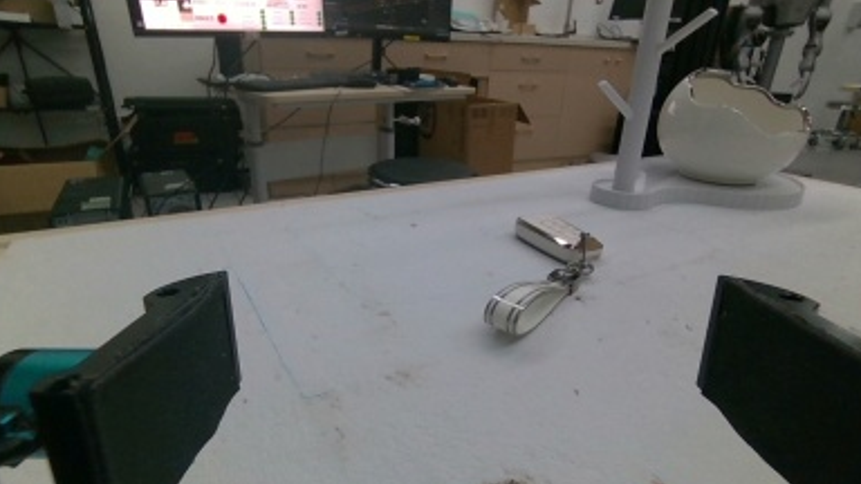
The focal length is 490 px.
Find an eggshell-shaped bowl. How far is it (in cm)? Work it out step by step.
Location: (734, 135)
Endpoints: (664, 104), (790, 163)
Span in pixels = √((790 − 664)² + (163 − 104)²) = 139 px
Real span ≈ 13.1 cm
Distance = focal length × real span / span in pixels = 490 × 13.1 / 139 = 46.2 cm
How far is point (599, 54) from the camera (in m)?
3.195
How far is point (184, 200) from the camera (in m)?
1.574
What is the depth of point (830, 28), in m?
3.563
